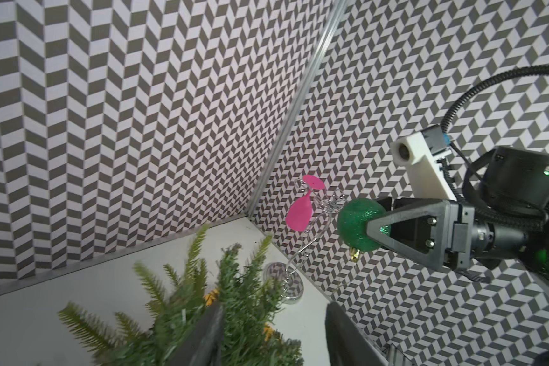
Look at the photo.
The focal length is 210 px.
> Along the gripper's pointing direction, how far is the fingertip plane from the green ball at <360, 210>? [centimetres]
12.3
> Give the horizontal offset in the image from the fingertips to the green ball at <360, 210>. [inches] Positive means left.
-4.1
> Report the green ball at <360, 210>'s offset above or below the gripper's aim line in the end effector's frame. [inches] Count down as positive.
1.3
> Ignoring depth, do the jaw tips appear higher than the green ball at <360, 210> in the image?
no
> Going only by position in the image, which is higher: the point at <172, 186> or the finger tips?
the point at <172, 186>
